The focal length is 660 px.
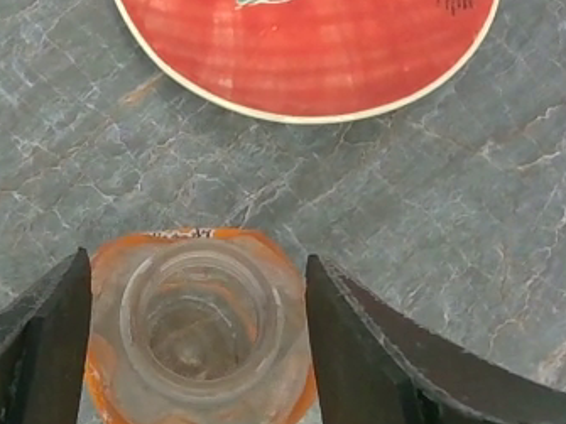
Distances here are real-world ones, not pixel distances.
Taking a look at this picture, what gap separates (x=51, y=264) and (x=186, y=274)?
0.647 feet

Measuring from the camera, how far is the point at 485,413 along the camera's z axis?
70 mm

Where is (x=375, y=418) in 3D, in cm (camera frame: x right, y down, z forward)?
(1.2, 2.8, 9.4)

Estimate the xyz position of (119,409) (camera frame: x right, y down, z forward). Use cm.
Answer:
(-3.6, 4.3, 14.3)

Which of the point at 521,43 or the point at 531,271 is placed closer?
the point at 531,271

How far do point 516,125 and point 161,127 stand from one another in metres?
0.19

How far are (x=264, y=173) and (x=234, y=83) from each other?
5.0cm

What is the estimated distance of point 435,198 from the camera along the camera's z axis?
0.36 metres

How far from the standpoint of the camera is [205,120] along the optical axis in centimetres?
35.4

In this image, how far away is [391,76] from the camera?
35.1 centimetres

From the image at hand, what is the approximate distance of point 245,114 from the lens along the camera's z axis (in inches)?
12.93

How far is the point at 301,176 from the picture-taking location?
1.159 ft

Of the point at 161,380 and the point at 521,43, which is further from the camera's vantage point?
the point at 521,43

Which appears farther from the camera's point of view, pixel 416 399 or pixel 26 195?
pixel 26 195

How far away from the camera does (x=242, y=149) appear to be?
1.157 feet

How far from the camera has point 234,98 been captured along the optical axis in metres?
0.33

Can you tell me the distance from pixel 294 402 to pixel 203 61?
232mm

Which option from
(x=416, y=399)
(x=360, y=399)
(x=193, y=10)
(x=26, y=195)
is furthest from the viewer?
(x=193, y=10)

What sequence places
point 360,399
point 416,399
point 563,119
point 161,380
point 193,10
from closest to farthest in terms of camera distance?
point 416,399 < point 360,399 < point 161,380 < point 193,10 < point 563,119

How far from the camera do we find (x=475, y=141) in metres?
0.37

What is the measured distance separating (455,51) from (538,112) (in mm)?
63

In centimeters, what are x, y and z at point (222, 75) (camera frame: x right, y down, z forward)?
(-3.2, -7.2, 34.1)

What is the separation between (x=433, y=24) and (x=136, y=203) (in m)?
0.19
